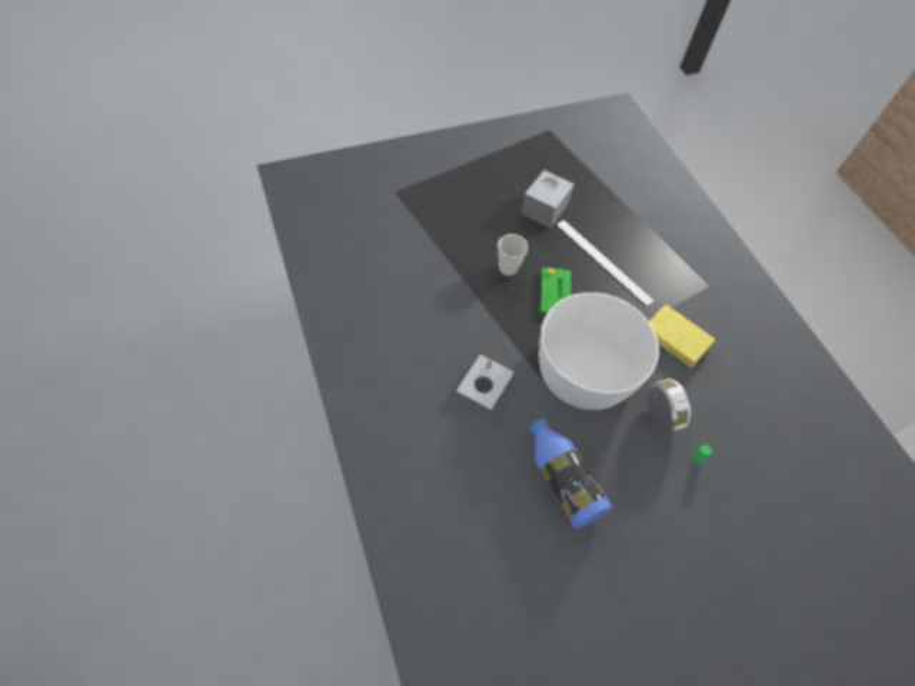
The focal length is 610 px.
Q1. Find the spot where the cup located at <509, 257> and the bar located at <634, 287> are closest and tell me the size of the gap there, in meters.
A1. Roughly 0.141 m.

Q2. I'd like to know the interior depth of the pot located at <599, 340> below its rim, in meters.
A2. Roughly 0.088 m.

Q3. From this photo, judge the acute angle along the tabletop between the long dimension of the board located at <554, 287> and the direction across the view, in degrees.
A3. Roughly 84 degrees.

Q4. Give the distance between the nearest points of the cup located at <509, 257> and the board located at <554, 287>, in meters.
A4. Roughly 0.045 m.

